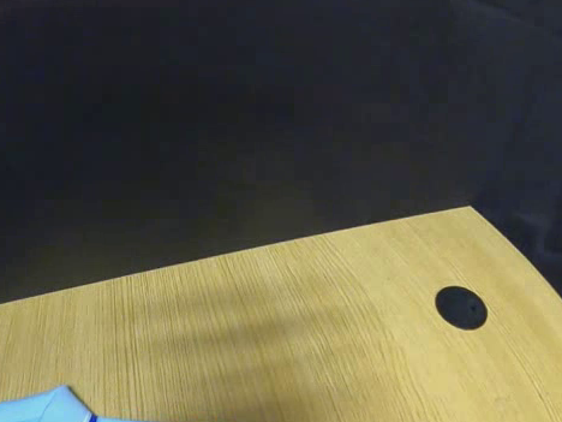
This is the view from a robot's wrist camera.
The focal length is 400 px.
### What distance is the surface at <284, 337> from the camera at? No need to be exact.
Close to 11 inches.

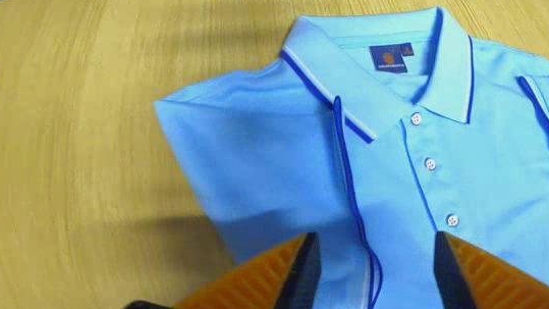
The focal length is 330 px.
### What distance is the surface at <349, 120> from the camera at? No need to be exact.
Close to 9 inches.

